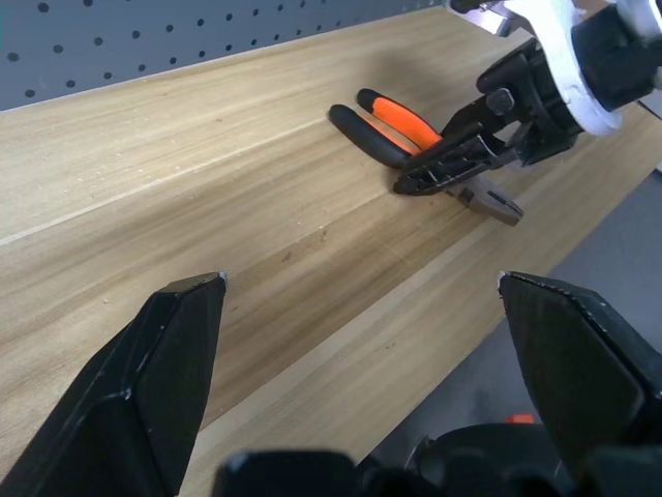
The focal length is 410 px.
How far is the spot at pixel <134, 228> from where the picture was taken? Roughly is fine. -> ~220 mm
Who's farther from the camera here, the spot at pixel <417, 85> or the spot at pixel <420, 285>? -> The spot at pixel <417, 85>
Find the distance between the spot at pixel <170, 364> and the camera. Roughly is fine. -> ~71 mm
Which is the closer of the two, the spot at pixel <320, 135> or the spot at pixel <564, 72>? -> The spot at pixel <564, 72>
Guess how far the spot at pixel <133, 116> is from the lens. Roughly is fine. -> ~267 mm
